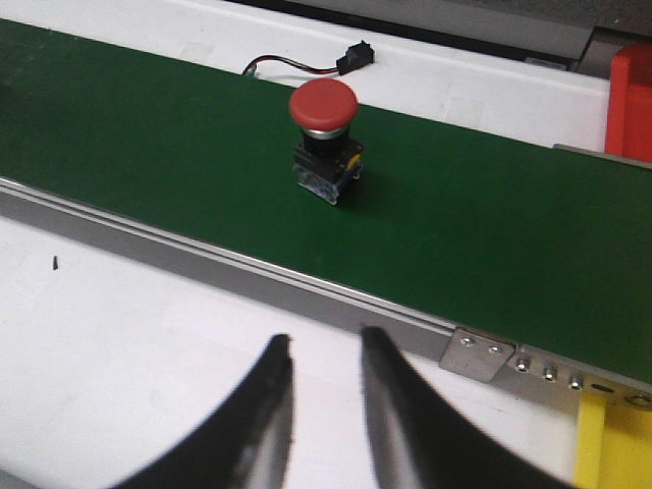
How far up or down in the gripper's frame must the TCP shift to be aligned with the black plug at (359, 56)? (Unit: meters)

up 0.060 meters

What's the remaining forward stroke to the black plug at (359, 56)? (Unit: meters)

around 0.423 meters

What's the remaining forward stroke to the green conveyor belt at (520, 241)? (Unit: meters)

around 0.192 meters

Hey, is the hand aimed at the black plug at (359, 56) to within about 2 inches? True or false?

false

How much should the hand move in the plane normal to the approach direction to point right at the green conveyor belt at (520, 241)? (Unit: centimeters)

right 11.7 centimeters / down 4.3 centimeters

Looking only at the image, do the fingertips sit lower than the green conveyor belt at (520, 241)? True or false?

true

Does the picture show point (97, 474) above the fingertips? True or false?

false

